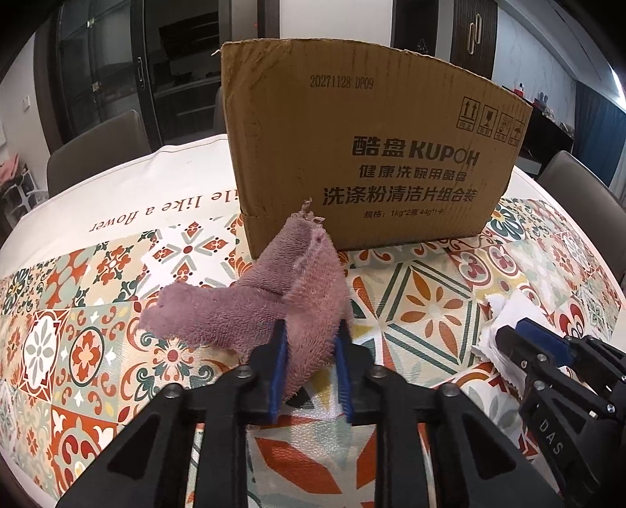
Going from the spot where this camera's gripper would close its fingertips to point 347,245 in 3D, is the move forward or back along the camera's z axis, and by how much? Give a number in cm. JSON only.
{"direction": "forward", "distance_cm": 5.5}

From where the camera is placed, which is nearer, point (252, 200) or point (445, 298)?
point (252, 200)

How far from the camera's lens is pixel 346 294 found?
0.411 ft

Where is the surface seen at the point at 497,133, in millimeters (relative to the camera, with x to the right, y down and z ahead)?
(139, -99, 117)

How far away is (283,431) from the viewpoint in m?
0.10

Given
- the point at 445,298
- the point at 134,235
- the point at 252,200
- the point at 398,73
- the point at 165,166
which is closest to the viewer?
the point at 398,73

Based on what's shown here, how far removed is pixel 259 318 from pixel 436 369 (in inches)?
4.41

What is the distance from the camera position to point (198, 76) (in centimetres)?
216.3

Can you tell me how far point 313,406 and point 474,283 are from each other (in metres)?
0.16

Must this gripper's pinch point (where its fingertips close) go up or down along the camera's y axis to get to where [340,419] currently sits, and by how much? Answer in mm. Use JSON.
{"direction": "down", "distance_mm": 48}

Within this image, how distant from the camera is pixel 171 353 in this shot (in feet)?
0.43

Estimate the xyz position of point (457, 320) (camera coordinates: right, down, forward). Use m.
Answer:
(0.107, 0.040, 0.148)

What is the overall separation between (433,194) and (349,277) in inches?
3.54

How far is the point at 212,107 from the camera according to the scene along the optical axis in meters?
2.36

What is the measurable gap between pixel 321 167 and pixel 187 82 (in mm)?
3409

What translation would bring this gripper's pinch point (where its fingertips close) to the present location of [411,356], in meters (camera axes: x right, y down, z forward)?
(0.063, 0.022, 0.003)

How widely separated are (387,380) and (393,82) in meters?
0.14

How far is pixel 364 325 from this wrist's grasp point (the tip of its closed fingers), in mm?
40

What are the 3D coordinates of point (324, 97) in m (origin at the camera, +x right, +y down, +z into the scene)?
(0.007, -0.083, 0.098)

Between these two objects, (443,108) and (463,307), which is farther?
(463,307)

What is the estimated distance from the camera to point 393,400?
0.06 meters

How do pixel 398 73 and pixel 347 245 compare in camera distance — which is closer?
pixel 398 73

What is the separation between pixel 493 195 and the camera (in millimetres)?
166

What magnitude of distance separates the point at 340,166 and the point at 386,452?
13.5 cm

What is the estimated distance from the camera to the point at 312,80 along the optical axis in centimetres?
9.1

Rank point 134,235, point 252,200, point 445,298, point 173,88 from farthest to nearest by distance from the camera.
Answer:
point 173,88 → point 134,235 → point 445,298 → point 252,200

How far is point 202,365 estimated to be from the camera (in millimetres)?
128
